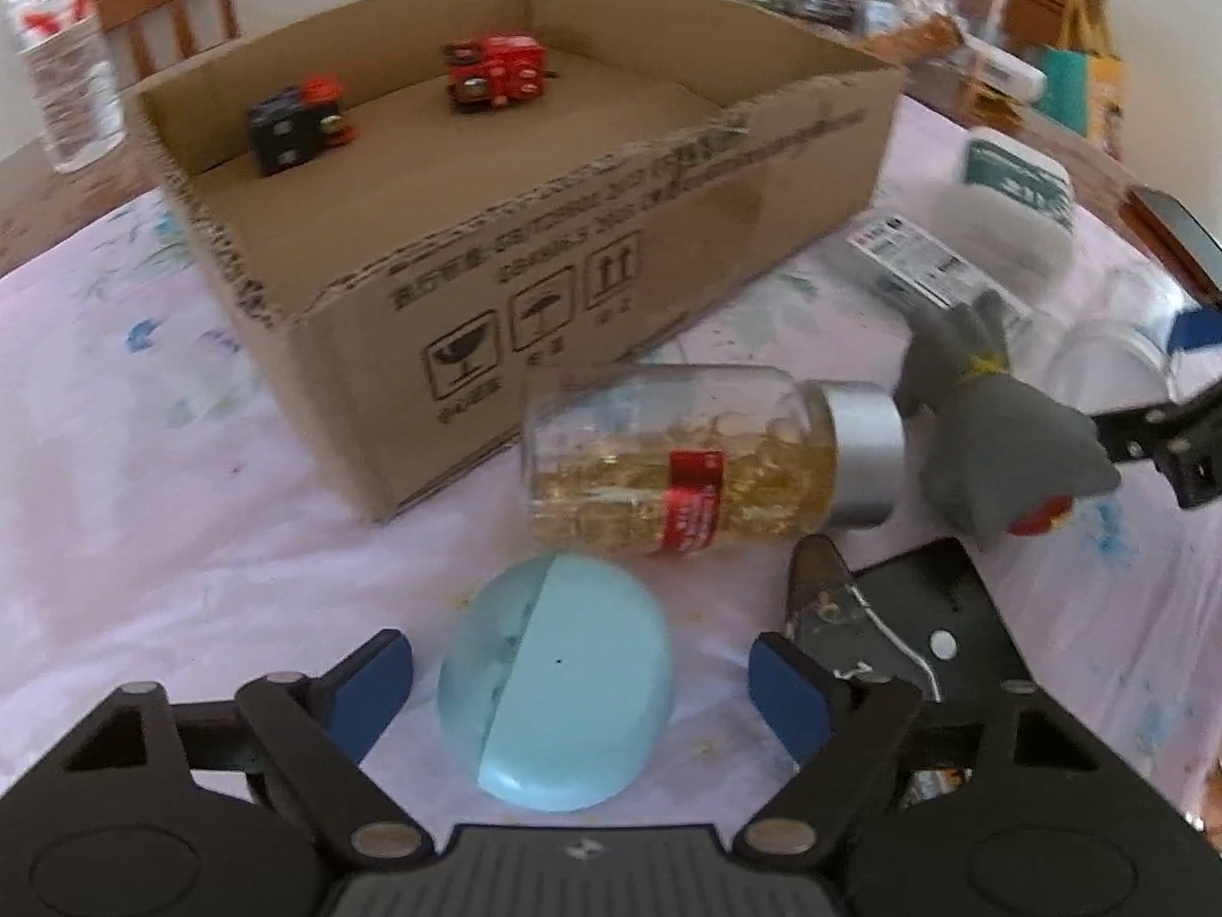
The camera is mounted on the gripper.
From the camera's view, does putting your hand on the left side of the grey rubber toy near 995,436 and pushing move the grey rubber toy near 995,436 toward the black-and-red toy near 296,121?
no
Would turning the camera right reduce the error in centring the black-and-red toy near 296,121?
no
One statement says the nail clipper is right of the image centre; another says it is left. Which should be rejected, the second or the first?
the second
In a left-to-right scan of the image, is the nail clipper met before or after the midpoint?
after
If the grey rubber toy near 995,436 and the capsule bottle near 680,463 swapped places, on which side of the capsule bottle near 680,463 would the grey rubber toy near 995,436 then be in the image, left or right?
left
